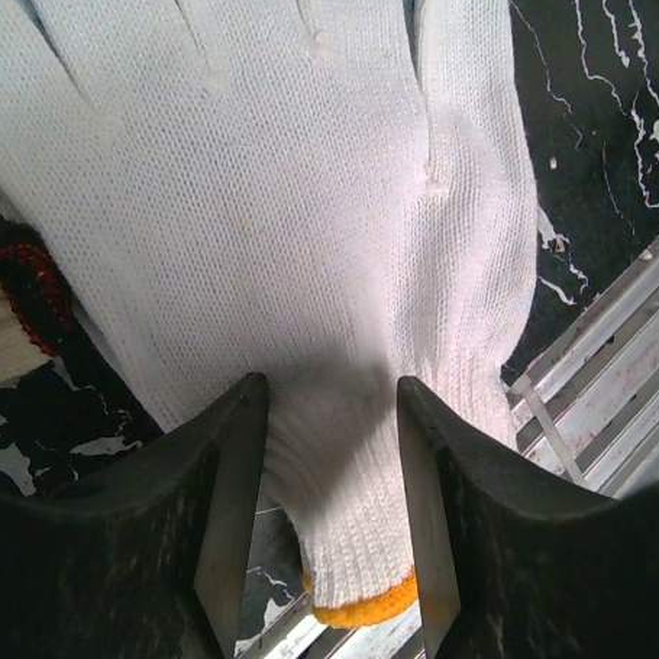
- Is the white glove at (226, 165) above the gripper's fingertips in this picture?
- Yes.
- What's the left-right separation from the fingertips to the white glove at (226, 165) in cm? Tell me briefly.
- Close to 2.4cm to the left.
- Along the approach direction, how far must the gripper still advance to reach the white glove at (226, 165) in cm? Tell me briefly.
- Close to 2.8cm.
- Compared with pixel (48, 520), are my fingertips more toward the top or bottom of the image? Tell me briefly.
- The fingertips are closer to the top edge than pixel (48, 520).
